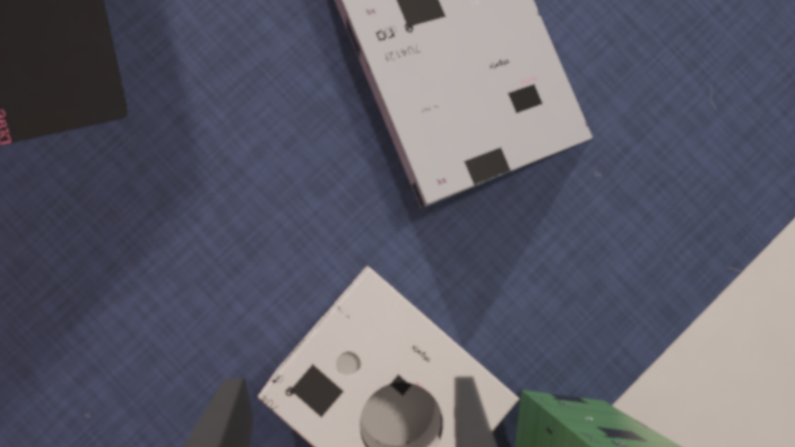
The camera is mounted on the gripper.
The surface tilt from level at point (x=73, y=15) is 0 deg.
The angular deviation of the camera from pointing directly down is 4 deg.
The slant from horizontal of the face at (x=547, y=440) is 90 deg.
